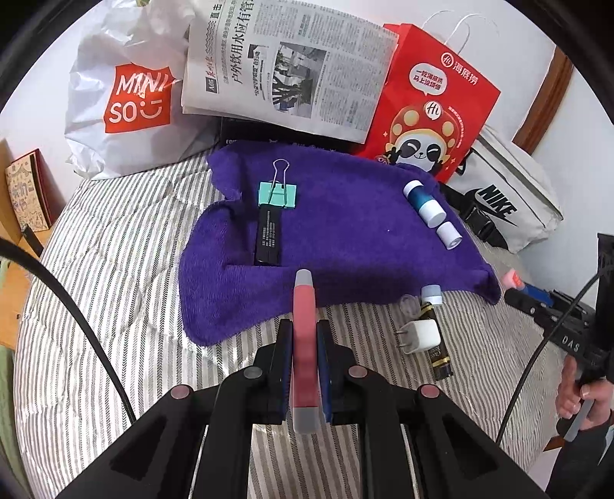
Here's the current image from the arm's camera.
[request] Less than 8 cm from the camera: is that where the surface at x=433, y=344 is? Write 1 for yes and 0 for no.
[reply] 0
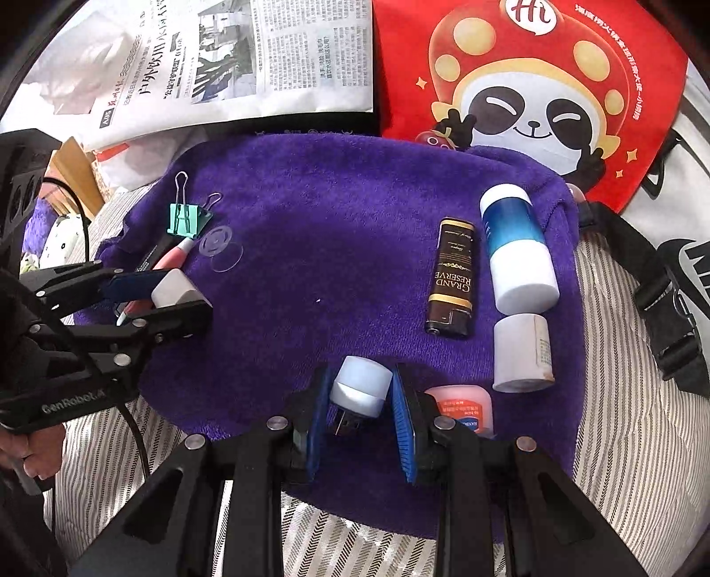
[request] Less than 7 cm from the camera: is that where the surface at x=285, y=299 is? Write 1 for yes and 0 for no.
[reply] 0
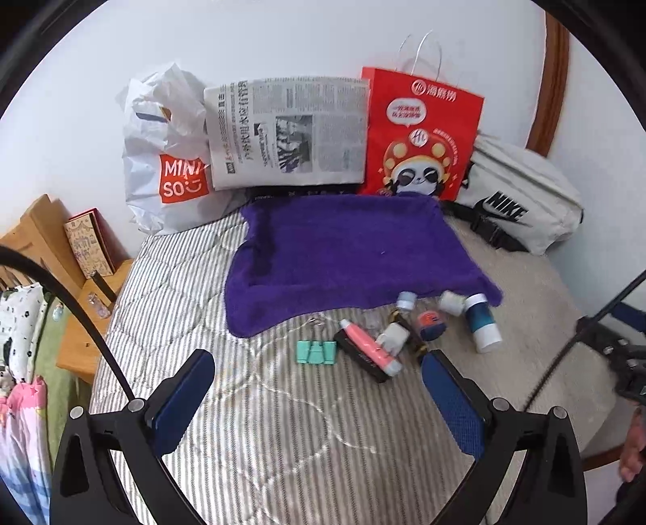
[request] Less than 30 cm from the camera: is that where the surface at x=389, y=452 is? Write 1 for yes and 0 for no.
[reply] 1
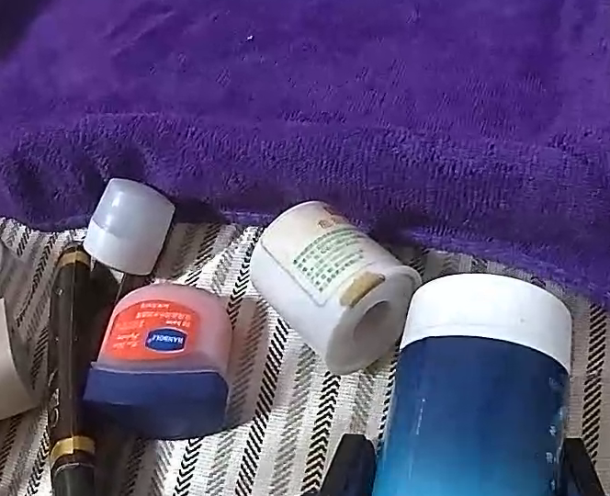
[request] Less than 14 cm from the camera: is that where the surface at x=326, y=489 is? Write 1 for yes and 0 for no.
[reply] 1
